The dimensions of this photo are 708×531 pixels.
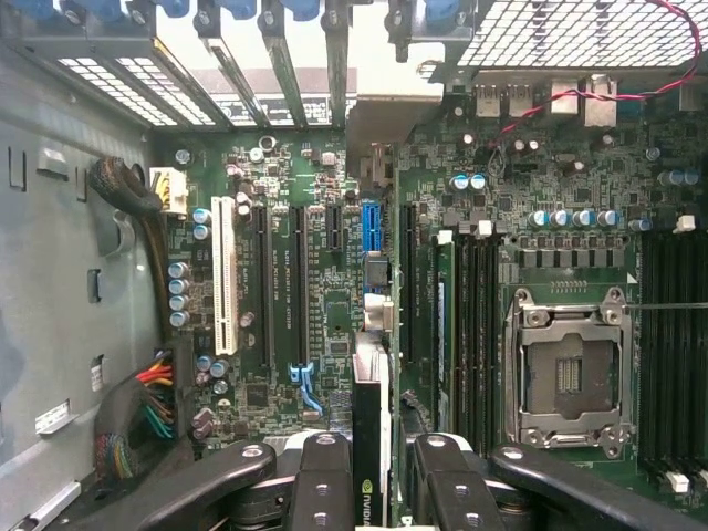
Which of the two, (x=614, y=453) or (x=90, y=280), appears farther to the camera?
(x=614, y=453)

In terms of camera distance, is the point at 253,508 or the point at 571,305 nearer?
the point at 253,508

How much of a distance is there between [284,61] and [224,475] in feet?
0.449

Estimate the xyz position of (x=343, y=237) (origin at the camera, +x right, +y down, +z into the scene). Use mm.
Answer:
(-5, -19, 248)

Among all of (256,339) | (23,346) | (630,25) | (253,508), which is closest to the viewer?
(253,508)

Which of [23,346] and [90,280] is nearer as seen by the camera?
[23,346]

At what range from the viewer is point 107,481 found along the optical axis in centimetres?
17.9

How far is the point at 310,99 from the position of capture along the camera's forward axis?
0.656 ft

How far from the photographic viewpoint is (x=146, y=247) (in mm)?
239

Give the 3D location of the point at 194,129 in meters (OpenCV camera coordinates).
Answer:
(-0.088, -0.078, 0.240)

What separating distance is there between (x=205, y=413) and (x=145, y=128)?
160 mm

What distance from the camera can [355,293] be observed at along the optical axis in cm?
25.0

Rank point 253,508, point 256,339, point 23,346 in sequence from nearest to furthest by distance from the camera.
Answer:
point 253,508, point 23,346, point 256,339

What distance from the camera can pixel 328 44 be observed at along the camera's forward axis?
14.4 cm

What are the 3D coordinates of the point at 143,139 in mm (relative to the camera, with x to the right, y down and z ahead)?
(-114, -71, 235)

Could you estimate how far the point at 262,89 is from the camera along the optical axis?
0.187 metres

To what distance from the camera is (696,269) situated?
0.829 ft

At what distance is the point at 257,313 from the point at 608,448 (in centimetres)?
22.3

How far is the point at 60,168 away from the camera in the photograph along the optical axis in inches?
6.48

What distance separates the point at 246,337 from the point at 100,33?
0.527 feet

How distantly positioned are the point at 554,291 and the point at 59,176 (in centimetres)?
25.1

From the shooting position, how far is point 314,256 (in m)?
0.249

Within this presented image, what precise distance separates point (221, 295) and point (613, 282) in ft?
0.737
